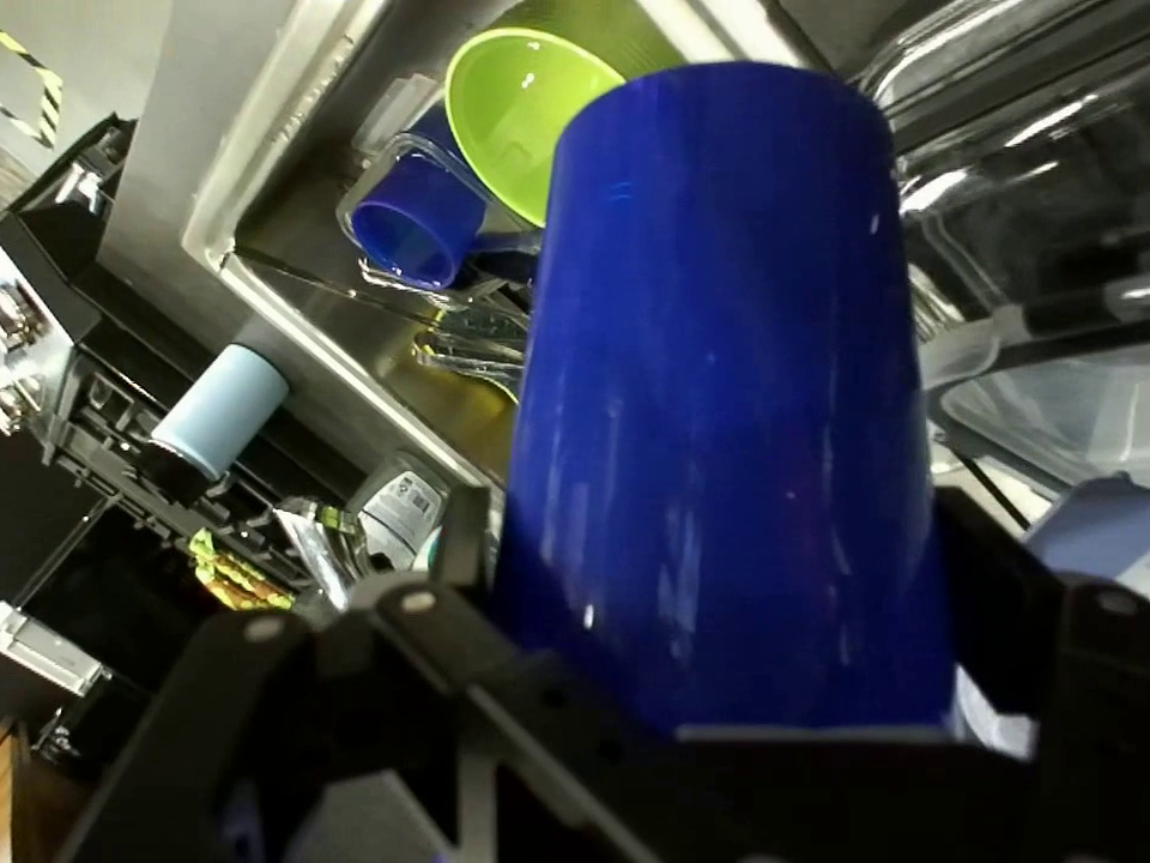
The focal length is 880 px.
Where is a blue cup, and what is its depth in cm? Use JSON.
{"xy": [720, 571], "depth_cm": 11.7}
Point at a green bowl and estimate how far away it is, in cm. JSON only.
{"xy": [550, 73], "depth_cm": 48.8}
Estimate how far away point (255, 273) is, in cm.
67.7
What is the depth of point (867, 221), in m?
0.141
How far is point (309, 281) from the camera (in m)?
0.672
